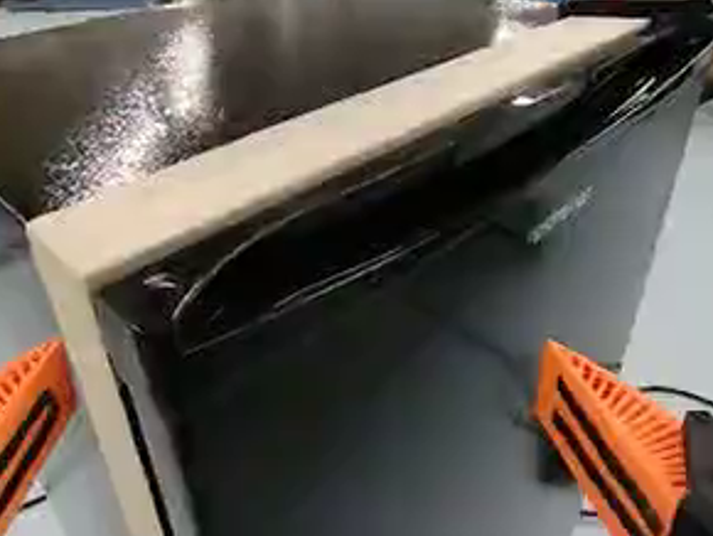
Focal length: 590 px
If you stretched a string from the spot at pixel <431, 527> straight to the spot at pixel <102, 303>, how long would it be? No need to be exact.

roughly 27 cm

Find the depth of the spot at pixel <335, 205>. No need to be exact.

Looks like 21 cm.

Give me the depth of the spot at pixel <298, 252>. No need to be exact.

Somewhere near 20 cm.

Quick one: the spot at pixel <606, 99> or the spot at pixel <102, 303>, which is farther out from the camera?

That would be the spot at pixel <606, 99>.

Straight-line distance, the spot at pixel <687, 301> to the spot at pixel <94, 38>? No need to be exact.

146 cm or so.

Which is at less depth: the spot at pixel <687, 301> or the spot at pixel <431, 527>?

The spot at pixel <431, 527> is nearer the lens.

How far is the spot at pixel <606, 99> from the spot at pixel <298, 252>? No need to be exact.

Somewhere around 23 cm.

